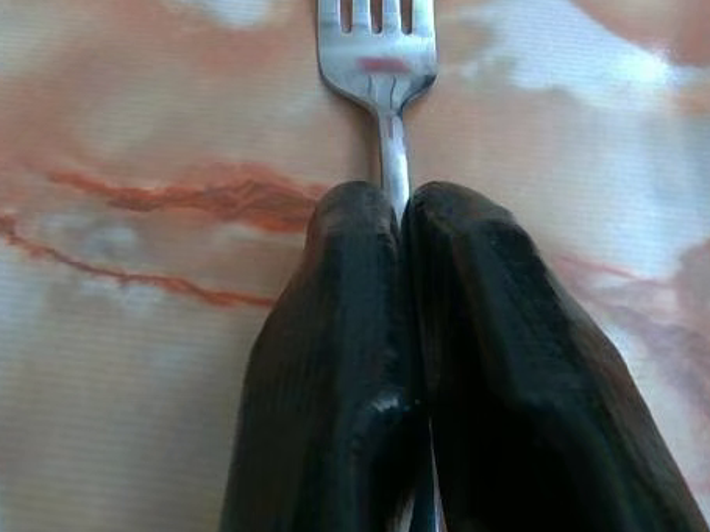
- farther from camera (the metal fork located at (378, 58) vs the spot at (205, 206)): The metal fork located at (378, 58)
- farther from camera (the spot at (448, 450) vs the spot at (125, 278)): The spot at (125, 278)
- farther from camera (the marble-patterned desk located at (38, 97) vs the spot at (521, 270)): The marble-patterned desk located at (38, 97)
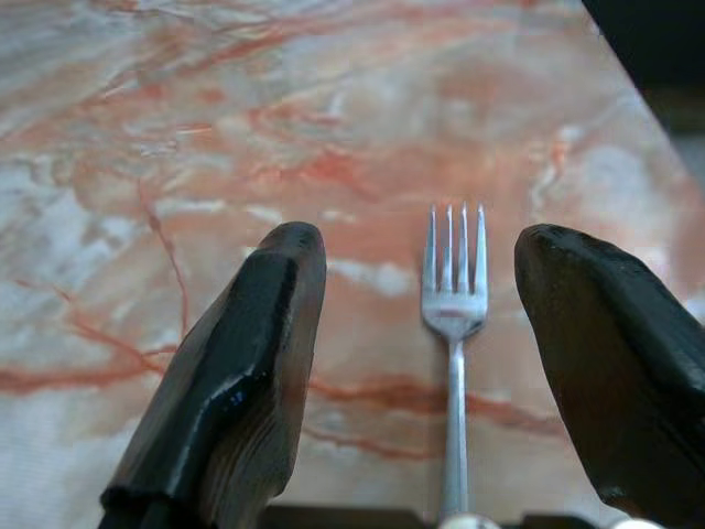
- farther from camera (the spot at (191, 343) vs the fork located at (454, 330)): The fork located at (454, 330)
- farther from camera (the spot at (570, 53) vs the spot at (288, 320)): The spot at (570, 53)
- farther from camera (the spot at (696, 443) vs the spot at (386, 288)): The spot at (386, 288)
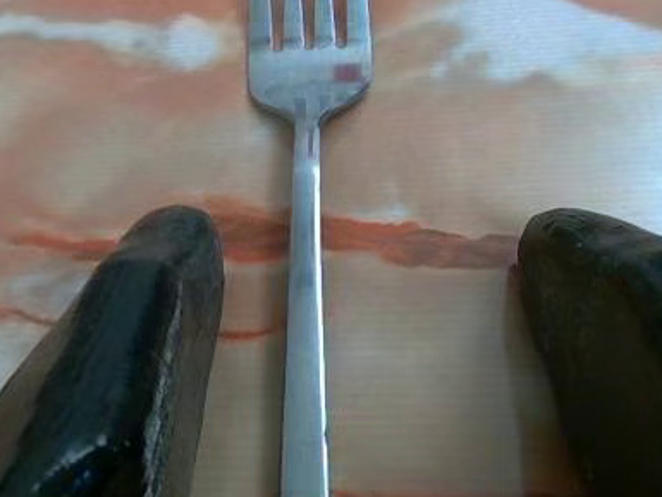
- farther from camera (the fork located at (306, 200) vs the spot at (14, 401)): The fork located at (306, 200)
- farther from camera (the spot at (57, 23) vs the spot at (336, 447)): The spot at (57, 23)
